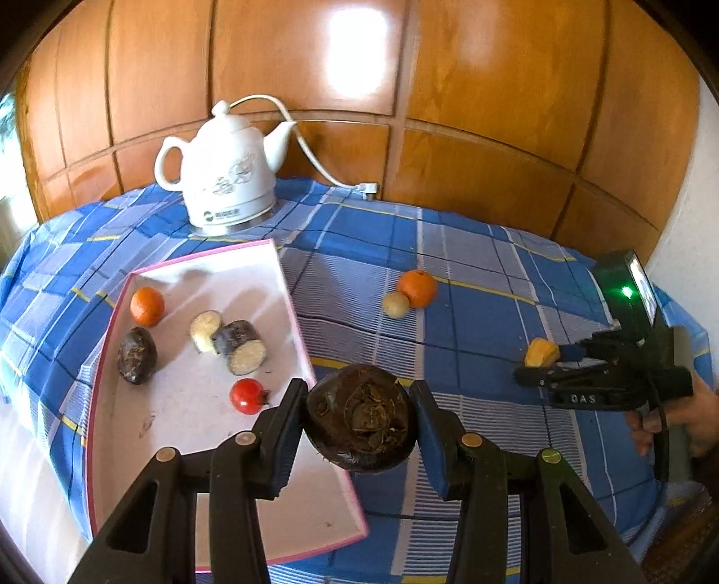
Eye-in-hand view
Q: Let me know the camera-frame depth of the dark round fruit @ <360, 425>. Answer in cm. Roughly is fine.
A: 9 centimetres
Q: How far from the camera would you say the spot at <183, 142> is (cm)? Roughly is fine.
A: 30 centimetres
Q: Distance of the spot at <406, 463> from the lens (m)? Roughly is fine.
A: 0.17 metres
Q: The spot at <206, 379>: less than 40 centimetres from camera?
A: yep
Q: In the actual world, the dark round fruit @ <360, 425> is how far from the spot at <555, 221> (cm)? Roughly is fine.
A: 61 centimetres
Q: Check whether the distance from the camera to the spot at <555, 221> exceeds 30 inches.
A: nope
